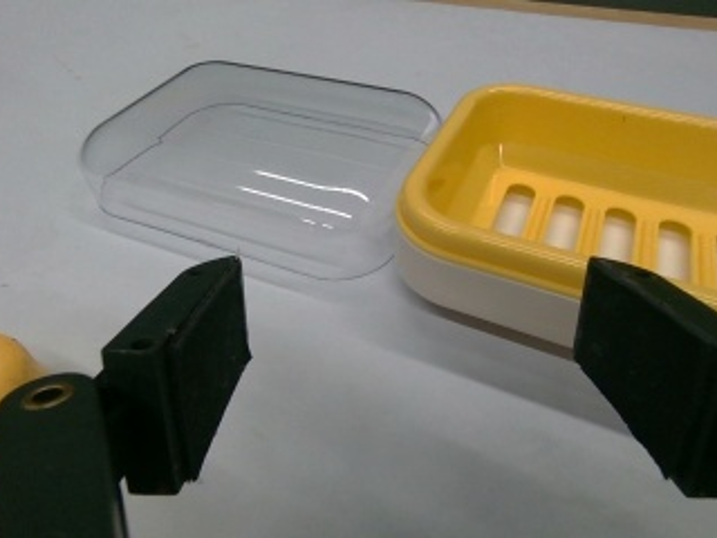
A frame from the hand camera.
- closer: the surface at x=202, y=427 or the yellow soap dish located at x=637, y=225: the surface at x=202, y=427
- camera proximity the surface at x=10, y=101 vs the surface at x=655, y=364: the surface at x=655, y=364
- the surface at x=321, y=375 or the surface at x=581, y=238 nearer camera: the surface at x=321, y=375
